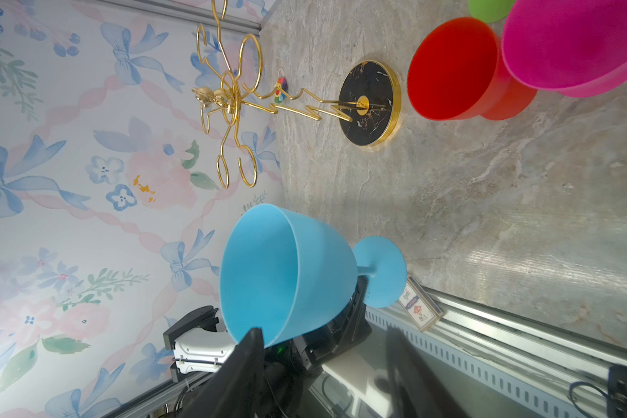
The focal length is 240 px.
Suppose wrapping paper unrolled sideways across the frame reached the pink cup at (x=578, y=37) first and the red cup at (x=459, y=82) second. Which edge, right or left, did it start at?
=> Right
Which way, rightward or leftward in the camera's view, must the pink cup at (x=578, y=37) be slid to knock into the red cup at (x=459, y=82)?
=> Leftward
